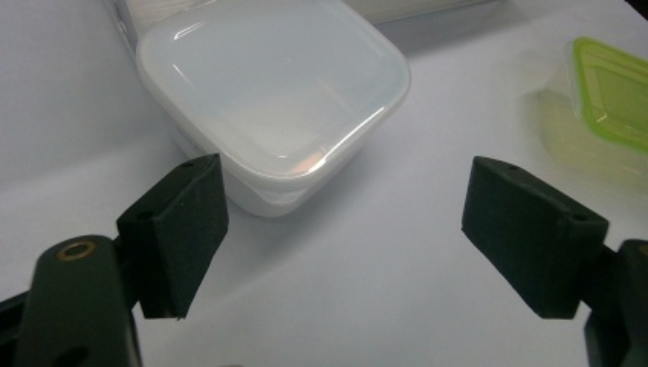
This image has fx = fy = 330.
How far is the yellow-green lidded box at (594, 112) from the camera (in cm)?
28.3
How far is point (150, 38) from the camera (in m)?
0.153
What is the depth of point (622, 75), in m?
0.275
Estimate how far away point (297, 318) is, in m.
0.180
